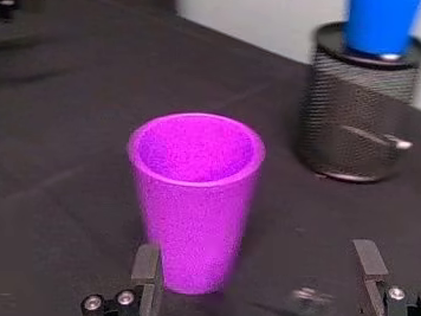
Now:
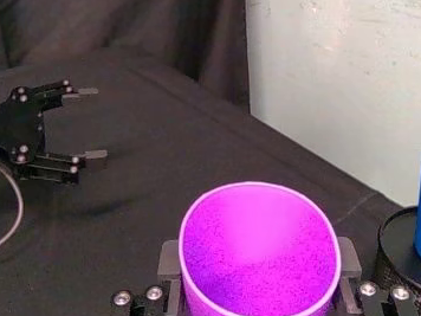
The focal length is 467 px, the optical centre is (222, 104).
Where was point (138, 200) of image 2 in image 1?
[72, 71]
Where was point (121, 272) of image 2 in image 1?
[54, 118]
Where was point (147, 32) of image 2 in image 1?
out of view
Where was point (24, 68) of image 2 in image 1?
out of view
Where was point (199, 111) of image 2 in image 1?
[130, 14]
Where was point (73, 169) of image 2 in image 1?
[7, 2]
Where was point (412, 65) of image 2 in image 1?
out of view
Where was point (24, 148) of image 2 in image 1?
out of view
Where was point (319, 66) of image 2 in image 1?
out of view
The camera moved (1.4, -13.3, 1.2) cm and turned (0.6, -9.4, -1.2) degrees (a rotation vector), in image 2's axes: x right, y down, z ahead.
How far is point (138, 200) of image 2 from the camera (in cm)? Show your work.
In image 1: (72, 71)
Lens distortion: small
With the camera's turn undone = (72, 71) rotated by (-0.6, 9.4, 1.2) degrees = (154, 75)
Shift in y = 75 - 200 = -125 px
Pixels from centre = 75 - 104 = -29 px
Depth = (focal length × move down - pixels from centre × move ahead) / shift = (467 × (-13.3) - (-29) × 1.2) / (-125) = (-6211.1 - (-34.8)) / (-125) = -6176.3 / (-125) = 49.4 cm
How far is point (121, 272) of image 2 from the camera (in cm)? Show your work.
In image 1: (54, 118)
Lens distortion: small
With the camera's turn undone = (54, 118) rotated by (-0.6, 9.4, 1.2) degrees = (136, 120)
Shift in y = 120 - 272 = -152 px
Pixels from centre = 120 - 104 = 16 px
Depth = (focal length × move down - pixels from centre × move ahead) / shift = (467 × (-13.3) - 16 × 1.2) / (-152) = (-6211.1 - 19.2) / (-152) = -6230.3 / (-152) = 41.0 cm
